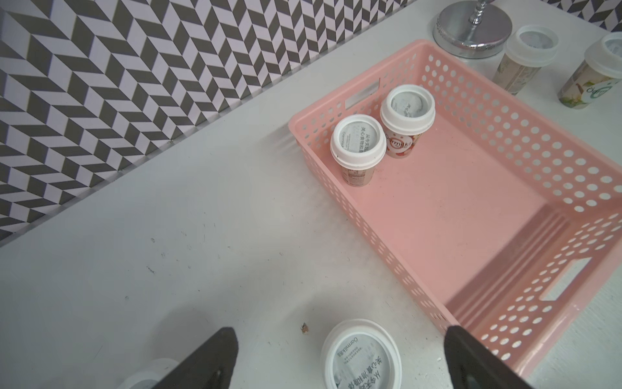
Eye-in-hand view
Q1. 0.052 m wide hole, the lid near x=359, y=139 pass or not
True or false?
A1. false

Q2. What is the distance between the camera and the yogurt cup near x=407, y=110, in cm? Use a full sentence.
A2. From where the picture was taken, the yogurt cup near x=407, y=110 is about 30.4 cm away.

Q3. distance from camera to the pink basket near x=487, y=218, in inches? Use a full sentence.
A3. The pink basket near x=487, y=218 is at a depth of 12.0 in.

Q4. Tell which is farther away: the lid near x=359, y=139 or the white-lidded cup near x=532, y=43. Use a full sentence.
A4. For the lid near x=359, y=139 versus the white-lidded cup near x=532, y=43, the deeper object is the white-lidded cup.

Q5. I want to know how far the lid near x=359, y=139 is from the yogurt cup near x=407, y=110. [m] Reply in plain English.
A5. Straight-line distance, the lid near x=359, y=139 to the yogurt cup near x=407, y=110: 0.086 m.

